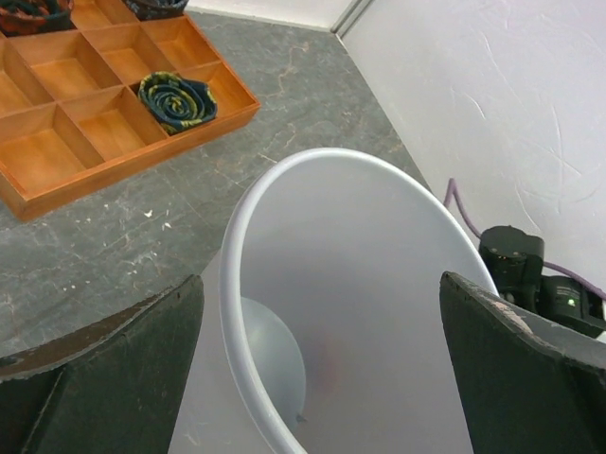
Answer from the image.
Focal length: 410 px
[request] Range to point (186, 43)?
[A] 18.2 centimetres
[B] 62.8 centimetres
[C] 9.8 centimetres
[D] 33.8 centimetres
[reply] B
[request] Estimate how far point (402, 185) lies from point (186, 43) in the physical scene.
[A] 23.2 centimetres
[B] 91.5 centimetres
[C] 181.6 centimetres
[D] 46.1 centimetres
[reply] D
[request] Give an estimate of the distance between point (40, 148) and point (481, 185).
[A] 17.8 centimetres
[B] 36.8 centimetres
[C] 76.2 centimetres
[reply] C
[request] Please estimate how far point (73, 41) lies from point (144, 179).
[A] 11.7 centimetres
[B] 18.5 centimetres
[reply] B
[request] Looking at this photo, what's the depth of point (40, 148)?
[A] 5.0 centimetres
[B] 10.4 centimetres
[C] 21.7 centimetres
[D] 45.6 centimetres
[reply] D
